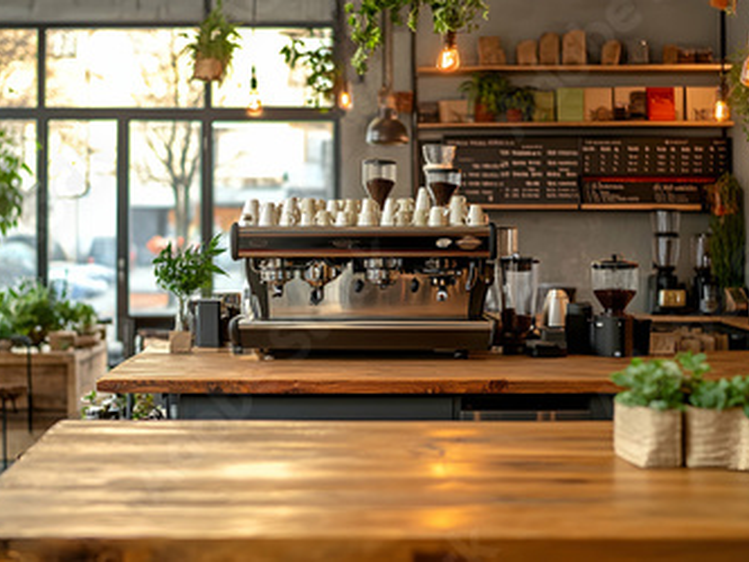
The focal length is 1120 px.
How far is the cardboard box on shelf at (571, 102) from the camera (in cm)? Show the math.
Edges: (569, 87), (569, 121)
Actual span ≈ 22.9 cm
Apparent span = 121 - 87 = 34 px
Distance = focal length * actual span / apparent span = 1120 * 22.9 / 34 = 754.4 cm
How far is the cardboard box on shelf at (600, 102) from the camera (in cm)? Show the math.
Edges: (598, 87), (598, 121)
Actual span ≈ 22.9 cm
Apparent span = 121 - 87 = 34 px
Distance = focal length * actual span / apparent span = 1120 * 22.9 / 34 = 754.4 cm
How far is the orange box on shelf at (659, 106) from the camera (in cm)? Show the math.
Edges: (661, 87), (661, 121)
Actual span ≈ 23.1 cm
Apparent span = 121 - 87 = 34 px
Distance = focal length * actual span / apparent span = 1120 * 23.1 / 34 = 760.9 cm
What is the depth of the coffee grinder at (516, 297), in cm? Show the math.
Edges: (517, 253), (519, 352)
Actual span ≈ 38.5 cm
Apparent span = sqrt((519 - 517)^2 + (352 - 253)^2) = 99 px
Distance = focal length * actual span / apparent span = 1120 * 38.5 / 99 = 435.6 cm
